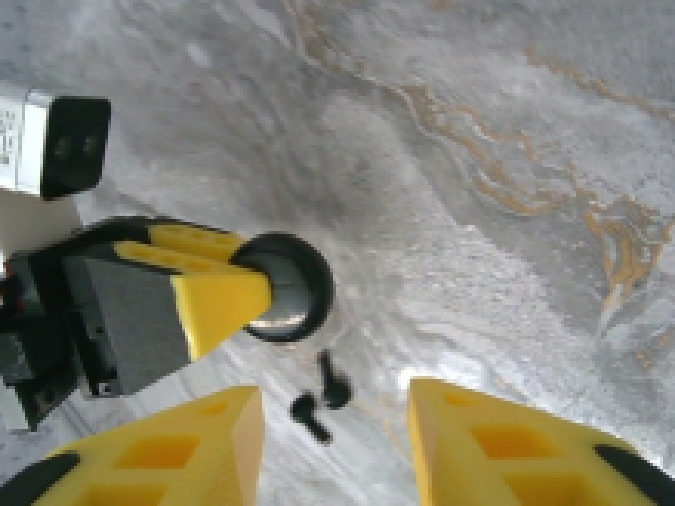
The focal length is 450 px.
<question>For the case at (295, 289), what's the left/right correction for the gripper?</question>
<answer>15 millimetres to the left, approximately.</answer>
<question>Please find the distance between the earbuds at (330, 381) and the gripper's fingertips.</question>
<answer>176 millimetres, roughly.</answer>
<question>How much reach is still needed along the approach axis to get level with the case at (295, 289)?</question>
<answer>It's 86 millimetres.</answer>
